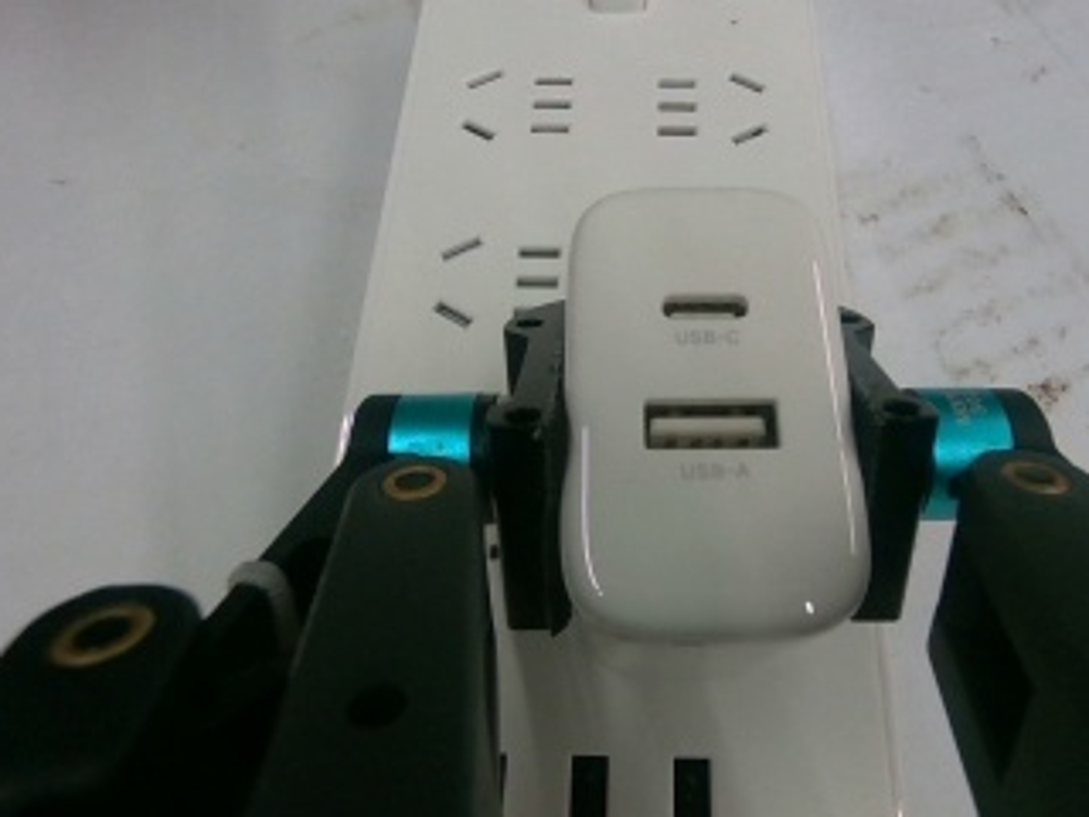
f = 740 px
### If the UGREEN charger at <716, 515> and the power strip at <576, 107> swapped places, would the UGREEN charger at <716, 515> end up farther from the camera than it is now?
yes

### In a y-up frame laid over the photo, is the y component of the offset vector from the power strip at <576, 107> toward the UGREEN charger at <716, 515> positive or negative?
negative

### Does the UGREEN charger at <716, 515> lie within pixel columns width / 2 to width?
yes

